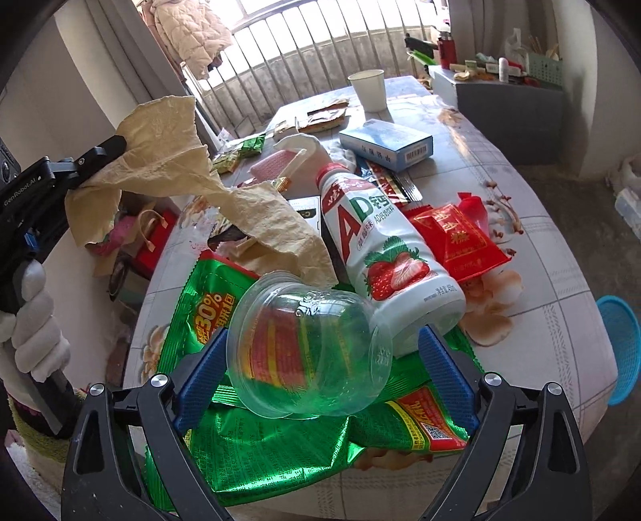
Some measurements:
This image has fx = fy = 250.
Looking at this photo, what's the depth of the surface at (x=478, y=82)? about 56.7 centimetres
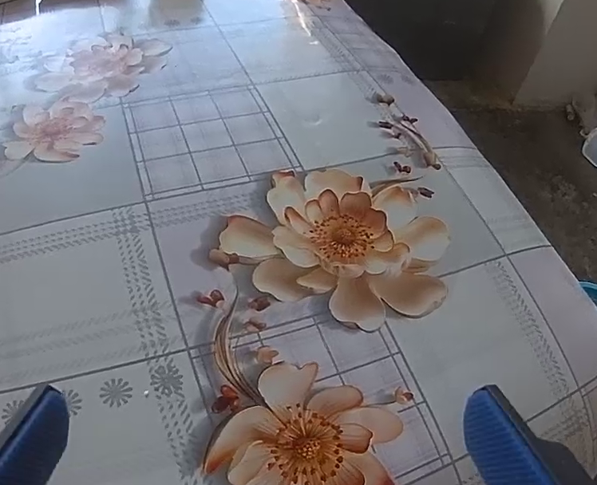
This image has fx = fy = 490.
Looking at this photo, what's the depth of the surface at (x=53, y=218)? about 25.4 centimetres
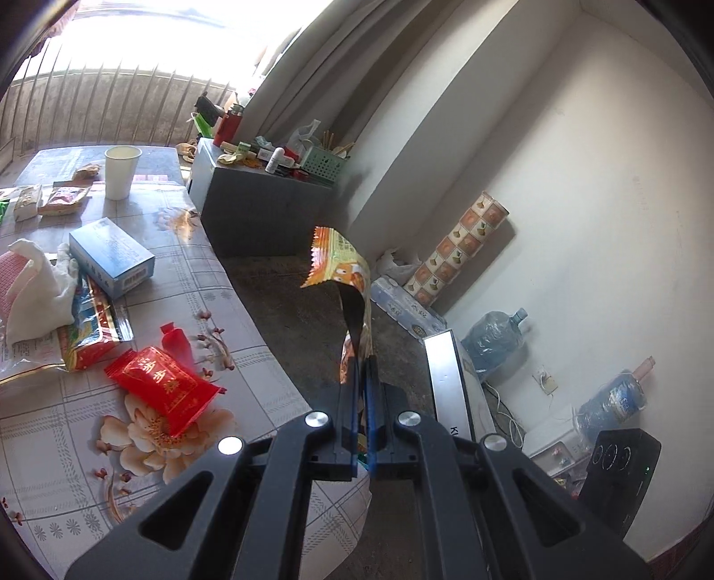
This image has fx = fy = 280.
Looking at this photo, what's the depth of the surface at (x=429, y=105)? about 91.5 centimetres
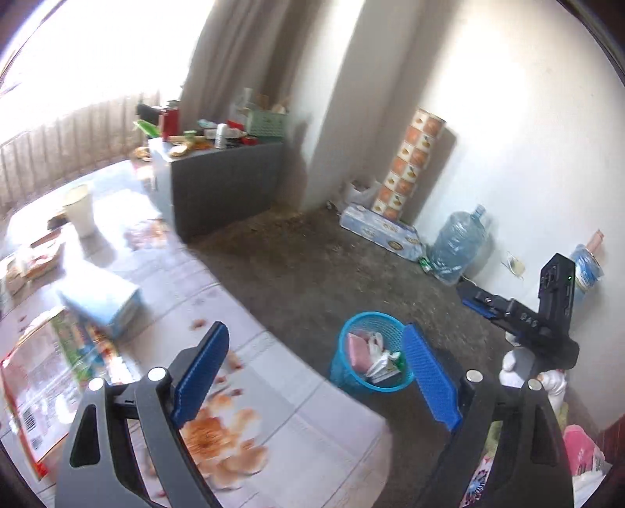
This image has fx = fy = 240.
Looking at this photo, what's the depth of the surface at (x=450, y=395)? about 6.2 centimetres
